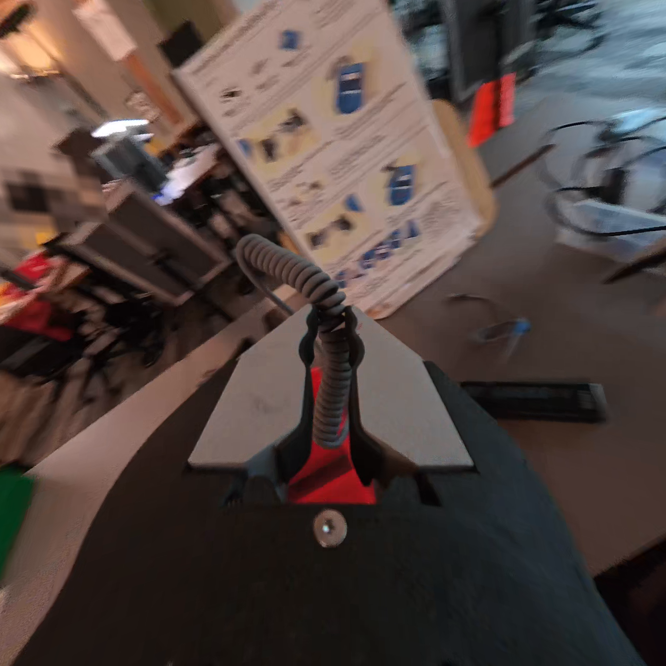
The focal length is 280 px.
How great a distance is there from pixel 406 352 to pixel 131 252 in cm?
86.6

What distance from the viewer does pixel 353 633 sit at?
1.54 inches

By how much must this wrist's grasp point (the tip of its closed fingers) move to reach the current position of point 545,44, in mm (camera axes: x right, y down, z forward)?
(1686, -2267, 2061)

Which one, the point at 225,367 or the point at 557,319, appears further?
the point at 557,319

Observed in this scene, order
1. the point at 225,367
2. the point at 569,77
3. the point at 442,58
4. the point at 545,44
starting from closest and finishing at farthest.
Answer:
the point at 225,367 → the point at 569,77 → the point at 545,44 → the point at 442,58

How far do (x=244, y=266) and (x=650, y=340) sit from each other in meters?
0.531

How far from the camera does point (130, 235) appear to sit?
0.700 metres

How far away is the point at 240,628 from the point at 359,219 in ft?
1.591

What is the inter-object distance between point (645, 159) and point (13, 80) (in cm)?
770.1

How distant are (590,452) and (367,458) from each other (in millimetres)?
433

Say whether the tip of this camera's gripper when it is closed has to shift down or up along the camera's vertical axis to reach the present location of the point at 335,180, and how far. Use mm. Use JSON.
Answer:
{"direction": "up", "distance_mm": 227}

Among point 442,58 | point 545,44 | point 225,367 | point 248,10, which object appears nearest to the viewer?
point 225,367

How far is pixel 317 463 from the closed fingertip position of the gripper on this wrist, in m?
0.337

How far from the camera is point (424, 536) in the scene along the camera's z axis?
0.049m

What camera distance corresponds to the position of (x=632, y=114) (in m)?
0.556

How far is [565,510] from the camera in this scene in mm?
332

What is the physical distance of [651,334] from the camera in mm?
382

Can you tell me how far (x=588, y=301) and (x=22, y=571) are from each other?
1322 mm

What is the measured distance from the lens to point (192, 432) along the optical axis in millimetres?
71

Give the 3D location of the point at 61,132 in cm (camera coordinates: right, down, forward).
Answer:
(-469.7, -347.1, 484.1)

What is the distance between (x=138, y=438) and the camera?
73.6cm

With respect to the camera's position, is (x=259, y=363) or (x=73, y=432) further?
(x=73, y=432)

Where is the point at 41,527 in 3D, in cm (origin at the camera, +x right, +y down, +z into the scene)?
(-74.9, 50.0, 71.9)

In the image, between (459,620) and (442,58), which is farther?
(442,58)

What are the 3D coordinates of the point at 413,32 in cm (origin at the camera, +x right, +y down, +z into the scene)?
(107.4, -399.7, 372.0)

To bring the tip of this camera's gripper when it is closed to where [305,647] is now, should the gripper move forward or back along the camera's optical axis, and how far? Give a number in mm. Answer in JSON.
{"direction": "back", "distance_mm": 114}

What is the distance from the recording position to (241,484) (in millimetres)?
62
